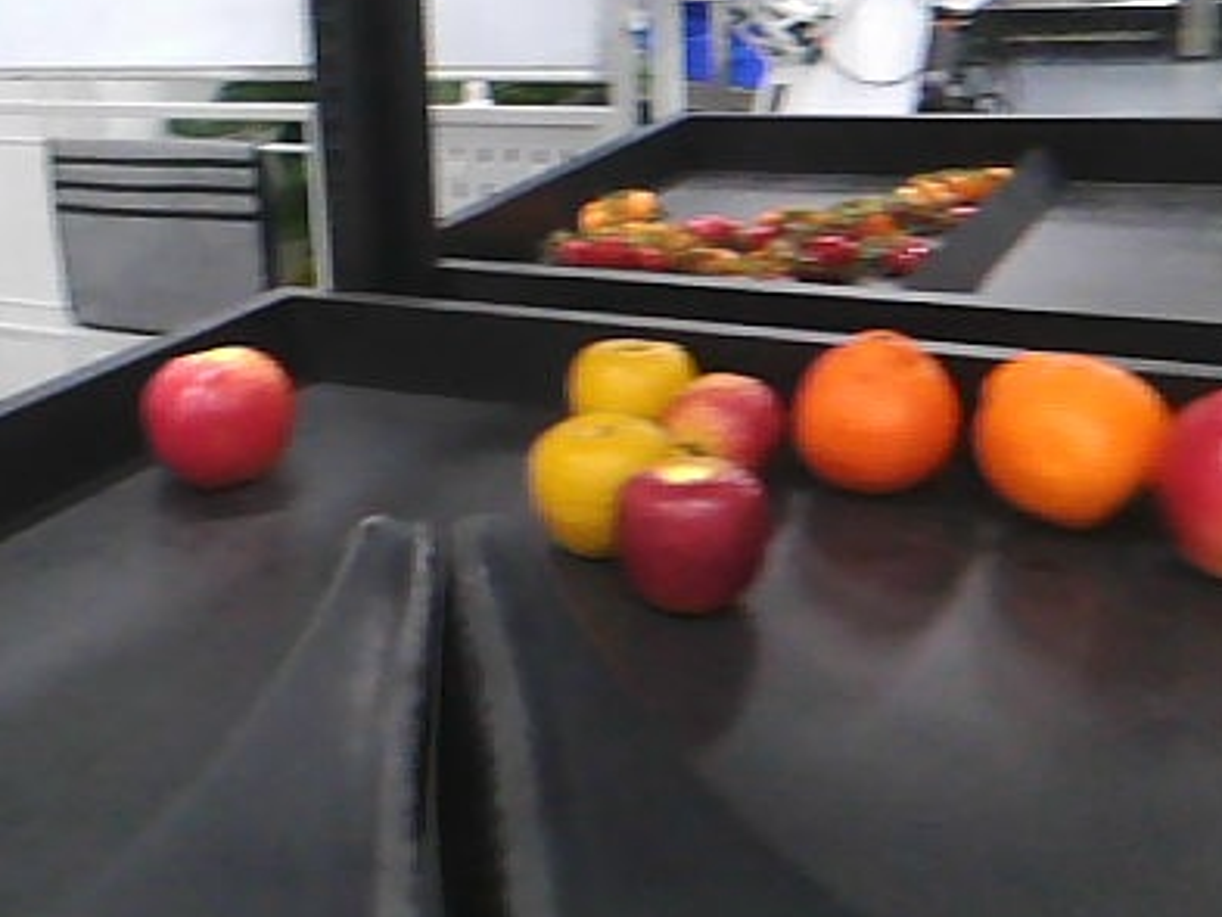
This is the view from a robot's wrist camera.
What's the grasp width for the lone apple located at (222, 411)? Looks like 97 millimeters.
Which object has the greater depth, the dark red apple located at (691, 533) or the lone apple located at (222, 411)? Farther: the lone apple
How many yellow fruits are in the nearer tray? Two
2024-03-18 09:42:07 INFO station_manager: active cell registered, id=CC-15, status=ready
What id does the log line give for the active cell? CC-15
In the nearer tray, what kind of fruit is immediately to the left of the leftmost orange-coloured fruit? A red apple
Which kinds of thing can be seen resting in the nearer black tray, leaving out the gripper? Apples and oranges
